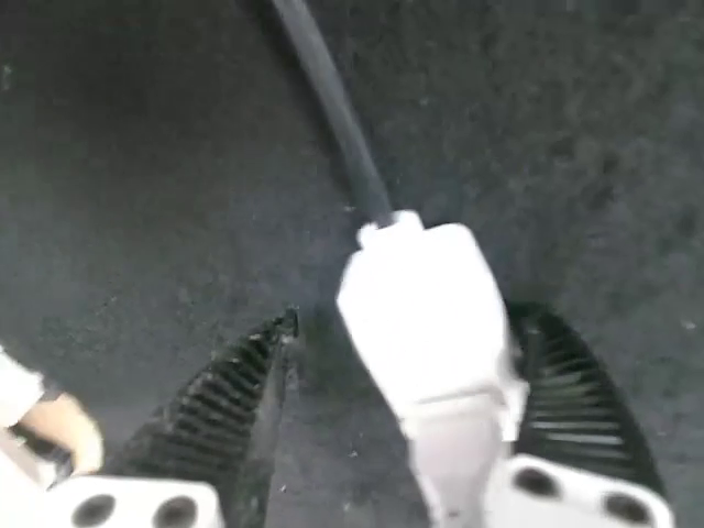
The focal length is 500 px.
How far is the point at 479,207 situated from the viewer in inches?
4.32

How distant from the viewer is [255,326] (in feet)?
0.462

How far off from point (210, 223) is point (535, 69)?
0.265ft

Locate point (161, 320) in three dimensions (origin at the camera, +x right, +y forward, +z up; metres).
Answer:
(-0.054, 0.146, -0.019)

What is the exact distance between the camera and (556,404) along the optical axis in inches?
3.59

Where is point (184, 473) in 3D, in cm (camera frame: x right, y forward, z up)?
(-2.6, 8.0, -3.5)

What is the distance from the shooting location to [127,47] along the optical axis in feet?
0.347

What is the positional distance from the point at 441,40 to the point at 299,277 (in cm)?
6.5

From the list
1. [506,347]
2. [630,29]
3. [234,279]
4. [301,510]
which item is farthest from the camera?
[301,510]

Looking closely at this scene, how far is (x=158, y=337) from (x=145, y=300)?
0.013 metres

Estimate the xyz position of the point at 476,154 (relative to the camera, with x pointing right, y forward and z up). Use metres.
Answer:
(0.027, 0.104, 0.021)

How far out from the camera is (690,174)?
3.84 inches

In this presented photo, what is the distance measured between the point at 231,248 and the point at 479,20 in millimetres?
77

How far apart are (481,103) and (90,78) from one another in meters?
0.084

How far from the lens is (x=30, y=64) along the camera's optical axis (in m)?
0.111

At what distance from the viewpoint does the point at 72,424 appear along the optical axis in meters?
0.180

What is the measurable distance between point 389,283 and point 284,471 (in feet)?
0.317

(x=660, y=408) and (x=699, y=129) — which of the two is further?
(x=660, y=408)

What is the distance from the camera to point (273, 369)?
0.108 meters

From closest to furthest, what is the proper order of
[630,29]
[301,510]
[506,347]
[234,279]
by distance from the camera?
1. [630,29]
2. [506,347]
3. [234,279]
4. [301,510]

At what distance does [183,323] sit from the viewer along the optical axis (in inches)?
5.72

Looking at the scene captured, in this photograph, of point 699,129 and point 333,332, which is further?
point 333,332

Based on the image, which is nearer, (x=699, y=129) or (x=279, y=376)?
(x=699, y=129)
